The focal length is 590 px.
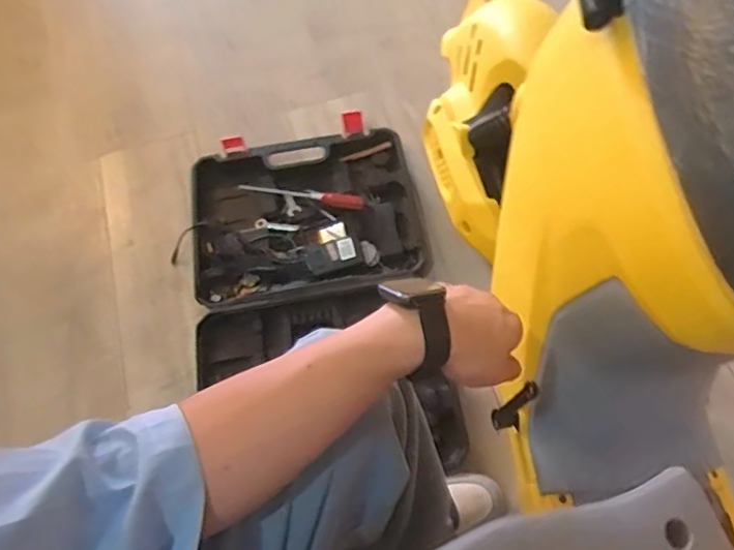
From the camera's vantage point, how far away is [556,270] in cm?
58.6

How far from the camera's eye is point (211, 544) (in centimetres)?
43.1

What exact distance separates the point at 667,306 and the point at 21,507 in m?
0.467

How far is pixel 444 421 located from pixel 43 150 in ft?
3.493

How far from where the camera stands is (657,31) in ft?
1.358

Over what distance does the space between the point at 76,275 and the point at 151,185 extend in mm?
226

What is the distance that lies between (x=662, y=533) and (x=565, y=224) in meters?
0.308

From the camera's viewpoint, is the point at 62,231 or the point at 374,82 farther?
the point at 374,82

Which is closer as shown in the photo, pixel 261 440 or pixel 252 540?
pixel 261 440

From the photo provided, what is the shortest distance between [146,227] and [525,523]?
1002 millimetres

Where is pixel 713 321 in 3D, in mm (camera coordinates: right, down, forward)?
(272, 36, 446)

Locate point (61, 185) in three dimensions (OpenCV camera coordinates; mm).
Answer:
(-610, -179, 1215)

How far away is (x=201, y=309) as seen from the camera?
3.456 feet

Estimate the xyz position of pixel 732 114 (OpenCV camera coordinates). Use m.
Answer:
(0.232, -0.102, 0.360)

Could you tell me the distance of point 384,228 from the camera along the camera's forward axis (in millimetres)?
1145

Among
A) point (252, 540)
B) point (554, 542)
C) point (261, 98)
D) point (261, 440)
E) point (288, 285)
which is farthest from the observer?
point (261, 98)

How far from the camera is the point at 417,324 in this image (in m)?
0.408

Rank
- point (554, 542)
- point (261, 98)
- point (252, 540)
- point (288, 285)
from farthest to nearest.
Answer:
point (261, 98) > point (288, 285) > point (252, 540) > point (554, 542)

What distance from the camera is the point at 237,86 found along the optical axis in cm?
132.5

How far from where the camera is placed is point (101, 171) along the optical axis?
1.212 metres

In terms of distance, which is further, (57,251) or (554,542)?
(57,251)

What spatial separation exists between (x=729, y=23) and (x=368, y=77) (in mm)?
1040

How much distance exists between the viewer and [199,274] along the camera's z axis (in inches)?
41.99
